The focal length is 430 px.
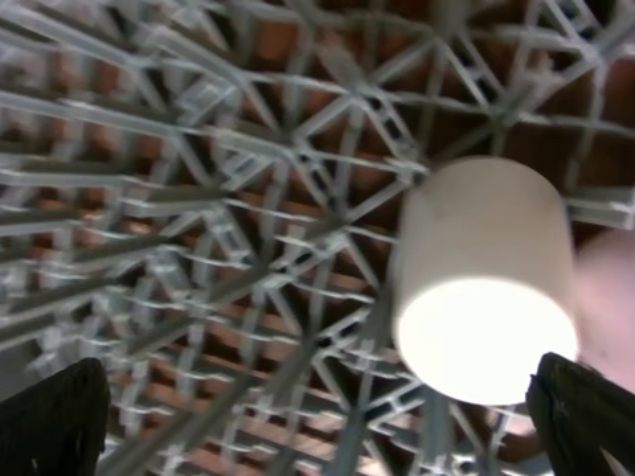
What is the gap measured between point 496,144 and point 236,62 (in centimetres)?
15.3

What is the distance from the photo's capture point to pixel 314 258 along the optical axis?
251 millimetres

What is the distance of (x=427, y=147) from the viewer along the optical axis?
0.234 meters

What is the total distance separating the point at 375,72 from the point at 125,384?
0.874 ft

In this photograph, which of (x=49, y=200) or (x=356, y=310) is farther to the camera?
(x=49, y=200)

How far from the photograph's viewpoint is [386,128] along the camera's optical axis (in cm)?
23.4

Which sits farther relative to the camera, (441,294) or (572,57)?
(572,57)

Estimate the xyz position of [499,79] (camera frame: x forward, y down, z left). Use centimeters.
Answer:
(22.1, -8.1, -9.4)

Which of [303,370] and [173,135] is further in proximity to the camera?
[173,135]

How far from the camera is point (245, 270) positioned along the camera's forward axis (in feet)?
0.866

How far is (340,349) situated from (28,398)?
197mm

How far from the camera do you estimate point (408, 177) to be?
9.18 inches

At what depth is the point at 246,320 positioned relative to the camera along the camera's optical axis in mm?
272

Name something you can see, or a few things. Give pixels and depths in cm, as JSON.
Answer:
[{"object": "pale cup", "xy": [484, 277], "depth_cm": 14.5}]

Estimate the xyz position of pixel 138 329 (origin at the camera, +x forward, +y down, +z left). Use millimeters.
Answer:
(294, 63, 123)

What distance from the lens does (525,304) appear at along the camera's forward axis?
0.468ft

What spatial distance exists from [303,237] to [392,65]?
10.5 centimetres

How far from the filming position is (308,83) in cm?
24.1
